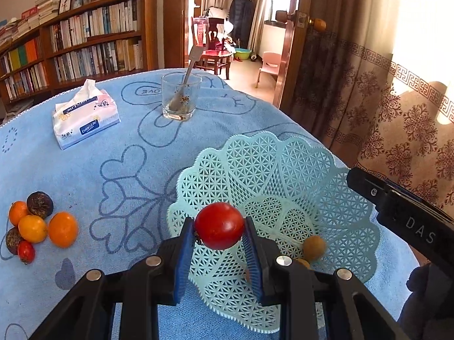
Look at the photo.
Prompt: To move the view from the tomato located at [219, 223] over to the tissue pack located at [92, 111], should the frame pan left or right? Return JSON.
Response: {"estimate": "left"}

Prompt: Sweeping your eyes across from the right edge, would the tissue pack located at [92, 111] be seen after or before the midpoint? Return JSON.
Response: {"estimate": "after"}

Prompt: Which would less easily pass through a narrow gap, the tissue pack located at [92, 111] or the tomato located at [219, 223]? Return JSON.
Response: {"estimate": "the tissue pack"}

